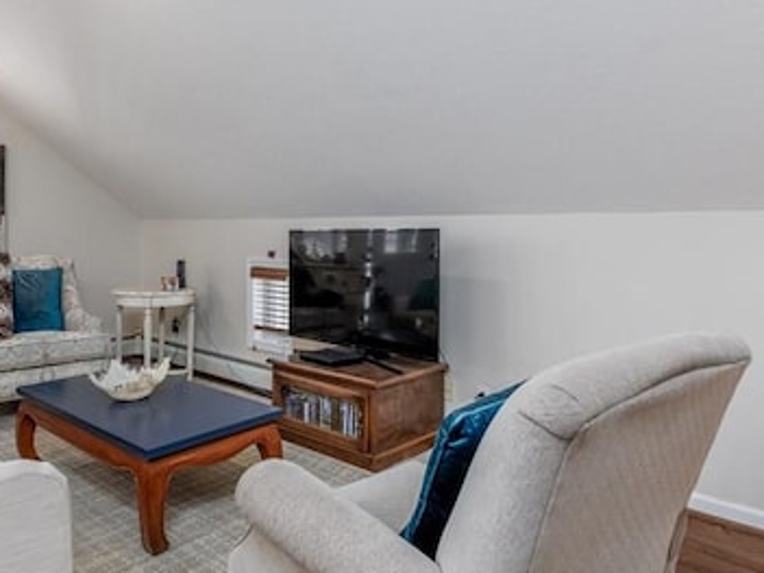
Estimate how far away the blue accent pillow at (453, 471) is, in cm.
113.7
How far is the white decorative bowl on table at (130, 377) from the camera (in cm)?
278.1
